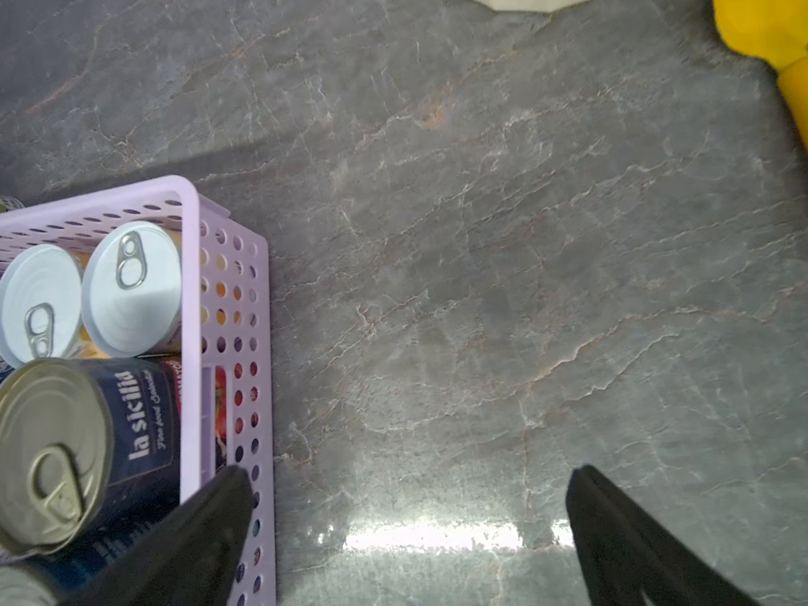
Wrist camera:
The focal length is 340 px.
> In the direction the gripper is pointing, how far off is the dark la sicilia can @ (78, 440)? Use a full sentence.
The approach depth from the fingertips to the dark la sicilia can @ (78, 440) is about 3.7 cm.
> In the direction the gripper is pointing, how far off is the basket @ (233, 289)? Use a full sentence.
The approach depth from the fingertips to the basket is about 11.9 cm.
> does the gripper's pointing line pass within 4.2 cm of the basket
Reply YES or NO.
NO
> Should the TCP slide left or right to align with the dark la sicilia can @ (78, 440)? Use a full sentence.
Measured against the claw, the dark la sicilia can @ (78, 440) lies left.
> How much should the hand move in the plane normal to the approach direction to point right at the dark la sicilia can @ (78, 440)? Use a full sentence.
To center the dark la sicilia can @ (78, 440) on the tool axis, the gripper moves 13.6 cm to the left and 2.5 cm down.
